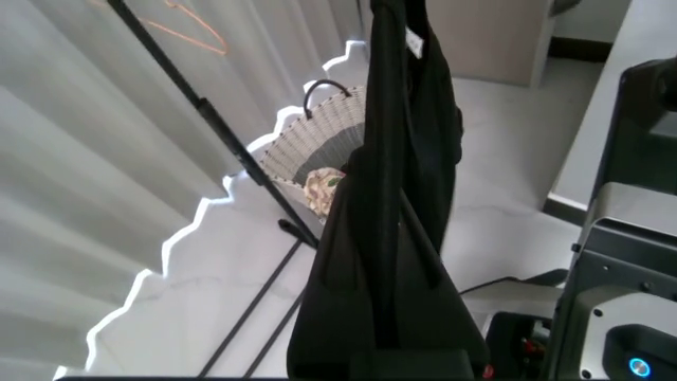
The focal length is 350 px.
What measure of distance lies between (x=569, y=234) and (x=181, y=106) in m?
1.45

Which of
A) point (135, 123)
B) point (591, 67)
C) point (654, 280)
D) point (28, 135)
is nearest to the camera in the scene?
point (654, 280)

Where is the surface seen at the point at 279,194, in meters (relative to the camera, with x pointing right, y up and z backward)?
(-0.166, -0.004, -1.006)

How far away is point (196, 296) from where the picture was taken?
1330 mm

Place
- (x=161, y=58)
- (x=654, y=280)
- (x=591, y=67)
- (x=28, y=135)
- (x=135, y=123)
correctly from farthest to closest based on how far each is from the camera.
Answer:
1. (x=591, y=67)
2. (x=135, y=123)
3. (x=28, y=135)
4. (x=161, y=58)
5. (x=654, y=280)

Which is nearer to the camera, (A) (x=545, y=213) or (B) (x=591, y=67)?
(A) (x=545, y=213)

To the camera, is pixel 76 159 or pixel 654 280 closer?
pixel 654 280

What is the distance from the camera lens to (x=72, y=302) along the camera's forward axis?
131.6cm

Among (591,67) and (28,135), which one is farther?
(591,67)

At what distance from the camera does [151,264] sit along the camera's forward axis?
1.47 m

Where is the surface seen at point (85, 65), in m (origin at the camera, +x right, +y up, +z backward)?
(-0.780, 0.396, -1.054)

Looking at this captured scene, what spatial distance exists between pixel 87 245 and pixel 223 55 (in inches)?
35.86

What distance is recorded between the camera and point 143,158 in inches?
52.14

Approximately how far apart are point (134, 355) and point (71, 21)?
1.13m

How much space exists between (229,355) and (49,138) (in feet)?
2.96

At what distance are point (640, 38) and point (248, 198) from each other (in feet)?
4.44

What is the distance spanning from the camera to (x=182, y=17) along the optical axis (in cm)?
124.4

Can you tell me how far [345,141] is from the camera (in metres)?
1.19

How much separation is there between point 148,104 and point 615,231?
53.74 inches

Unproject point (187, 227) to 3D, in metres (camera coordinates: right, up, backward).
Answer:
(-0.665, -0.153, -1.531)

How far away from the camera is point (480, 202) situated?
1.23m

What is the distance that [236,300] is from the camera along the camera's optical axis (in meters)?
1.28

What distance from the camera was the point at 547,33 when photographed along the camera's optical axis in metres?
1.28
